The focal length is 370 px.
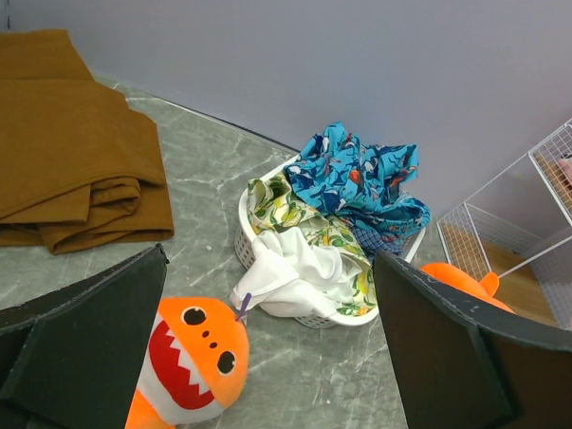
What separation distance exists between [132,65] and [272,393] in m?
0.554

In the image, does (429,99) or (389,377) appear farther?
(429,99)

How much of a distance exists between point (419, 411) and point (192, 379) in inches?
10.65

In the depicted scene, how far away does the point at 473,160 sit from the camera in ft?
2.457

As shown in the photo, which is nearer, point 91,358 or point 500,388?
point 500,388

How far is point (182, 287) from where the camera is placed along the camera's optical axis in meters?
0.470

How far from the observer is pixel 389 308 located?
12.6cm

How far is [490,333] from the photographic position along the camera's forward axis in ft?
0.218

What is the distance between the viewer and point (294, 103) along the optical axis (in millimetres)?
674

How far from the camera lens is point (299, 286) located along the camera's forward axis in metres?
0.438

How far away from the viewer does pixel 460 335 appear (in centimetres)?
7.5

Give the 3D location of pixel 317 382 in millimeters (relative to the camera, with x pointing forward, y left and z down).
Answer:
(482, -41, 219)

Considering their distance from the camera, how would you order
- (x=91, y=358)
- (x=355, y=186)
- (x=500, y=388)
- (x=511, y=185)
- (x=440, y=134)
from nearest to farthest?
1. (x=500, y=388)
2. (x=91, y=358)
3. (x=355, y=186)
4. (x=440, y=134)
5. (x=511, y=185)

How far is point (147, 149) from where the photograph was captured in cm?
53.2

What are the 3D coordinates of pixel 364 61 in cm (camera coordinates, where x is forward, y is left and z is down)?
(60.9, -13.0, -25.2)

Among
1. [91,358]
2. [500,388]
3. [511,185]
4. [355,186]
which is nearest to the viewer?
[500,388]

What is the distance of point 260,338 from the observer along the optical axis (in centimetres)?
48.0

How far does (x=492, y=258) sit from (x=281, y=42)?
0.673 meters

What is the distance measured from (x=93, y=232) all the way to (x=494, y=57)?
647 millimetres

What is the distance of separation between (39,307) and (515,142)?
2.675ft

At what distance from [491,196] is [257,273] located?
2.088 ft

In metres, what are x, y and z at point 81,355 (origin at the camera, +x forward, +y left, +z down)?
(0.089, 0.049, 0.034)

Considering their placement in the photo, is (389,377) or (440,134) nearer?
(389,377)
